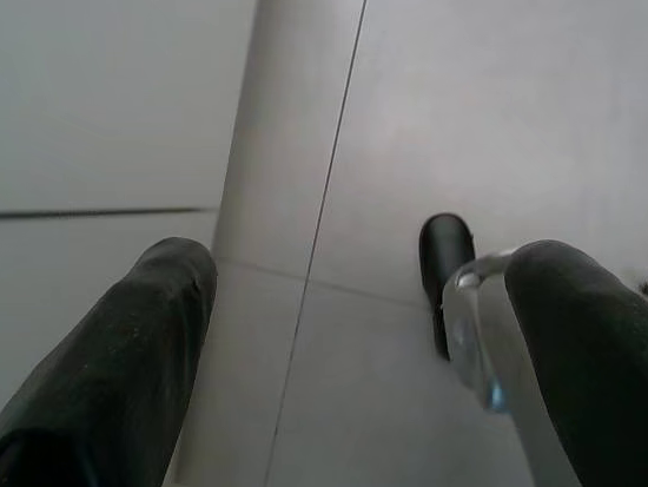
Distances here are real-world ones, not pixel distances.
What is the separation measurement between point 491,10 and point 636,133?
24.0cm

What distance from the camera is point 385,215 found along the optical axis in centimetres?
64.7

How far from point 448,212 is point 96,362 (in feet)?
1.957

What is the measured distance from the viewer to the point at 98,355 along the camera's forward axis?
0.064 meters

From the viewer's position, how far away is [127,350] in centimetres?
6.6

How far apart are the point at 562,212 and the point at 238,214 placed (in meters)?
0.434

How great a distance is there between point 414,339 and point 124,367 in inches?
24.57

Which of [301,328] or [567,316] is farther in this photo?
[301,328]

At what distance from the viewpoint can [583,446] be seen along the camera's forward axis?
0.076 meters

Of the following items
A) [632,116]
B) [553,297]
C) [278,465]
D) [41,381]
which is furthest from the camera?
[278,465]

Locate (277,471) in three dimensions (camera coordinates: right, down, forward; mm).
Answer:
(-69, 336, 714)

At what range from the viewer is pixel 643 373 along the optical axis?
0.203ft

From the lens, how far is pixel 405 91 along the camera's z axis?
24.69 inches

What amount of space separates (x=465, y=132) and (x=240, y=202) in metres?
0.320

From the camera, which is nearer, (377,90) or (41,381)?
(41,381)

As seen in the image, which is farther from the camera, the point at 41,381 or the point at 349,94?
the point at 349,94

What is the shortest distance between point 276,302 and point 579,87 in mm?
489

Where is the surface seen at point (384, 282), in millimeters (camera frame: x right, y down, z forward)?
(83, 53, 657)

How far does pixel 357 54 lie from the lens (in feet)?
2.076

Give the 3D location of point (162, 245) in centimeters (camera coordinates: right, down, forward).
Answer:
(-3.3, 0.0, 9.9)

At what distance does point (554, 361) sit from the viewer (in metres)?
0.082

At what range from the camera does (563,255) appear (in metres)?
0.090

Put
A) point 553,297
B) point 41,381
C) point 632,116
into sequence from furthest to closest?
point 632,116
point 553,297
point 41,381
